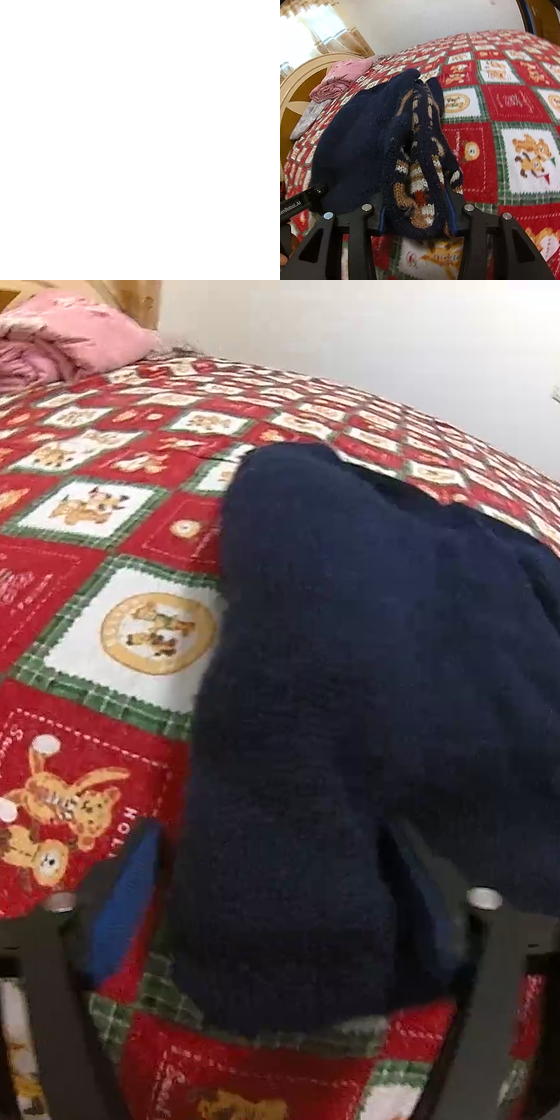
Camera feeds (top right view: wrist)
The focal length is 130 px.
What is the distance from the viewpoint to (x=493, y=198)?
0.313ft

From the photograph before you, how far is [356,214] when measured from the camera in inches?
2.57

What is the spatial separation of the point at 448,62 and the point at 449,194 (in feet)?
1.245

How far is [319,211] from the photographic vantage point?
0.135 meters

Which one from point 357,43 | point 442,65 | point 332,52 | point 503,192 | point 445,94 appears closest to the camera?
point 503,192

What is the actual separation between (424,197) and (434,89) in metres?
0.181

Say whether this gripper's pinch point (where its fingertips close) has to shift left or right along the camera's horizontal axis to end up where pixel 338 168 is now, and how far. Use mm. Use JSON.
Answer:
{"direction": "left", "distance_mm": 112}

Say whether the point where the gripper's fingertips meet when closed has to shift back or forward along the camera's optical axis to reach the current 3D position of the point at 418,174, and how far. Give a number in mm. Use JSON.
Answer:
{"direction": "back", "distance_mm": 27}

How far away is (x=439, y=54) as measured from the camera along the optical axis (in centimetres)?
44.4

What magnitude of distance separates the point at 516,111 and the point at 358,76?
43.13 inches

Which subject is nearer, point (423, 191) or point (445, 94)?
point (423, 191)

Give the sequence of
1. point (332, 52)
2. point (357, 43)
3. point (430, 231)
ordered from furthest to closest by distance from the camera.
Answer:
point (357, 43) → point (332, 52) → point (430, 231)

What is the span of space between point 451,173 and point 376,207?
2.77 inches

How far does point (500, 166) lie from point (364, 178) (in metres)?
0.146

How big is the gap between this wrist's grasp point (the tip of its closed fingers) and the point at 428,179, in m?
0.036

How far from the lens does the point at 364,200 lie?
123 mm

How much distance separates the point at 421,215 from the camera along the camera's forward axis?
0.082 metres

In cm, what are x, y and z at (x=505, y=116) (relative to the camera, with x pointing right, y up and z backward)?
(11.2, 3.3, -14.6)

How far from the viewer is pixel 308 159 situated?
1.054 ft

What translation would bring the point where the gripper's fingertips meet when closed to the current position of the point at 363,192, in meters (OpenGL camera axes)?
(-0.060, -0.013, -0.003)

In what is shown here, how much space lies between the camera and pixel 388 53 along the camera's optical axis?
5.674 ft

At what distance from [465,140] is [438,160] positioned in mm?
58

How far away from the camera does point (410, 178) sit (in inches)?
3.91

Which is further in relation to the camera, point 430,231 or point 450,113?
point 450,113

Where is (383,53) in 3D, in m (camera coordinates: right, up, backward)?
(-0.562, 1.385, -1.725)

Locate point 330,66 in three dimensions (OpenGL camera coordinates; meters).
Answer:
(-1.003, 0.872, -1.086)

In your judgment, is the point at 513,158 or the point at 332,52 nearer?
the point at 513,158
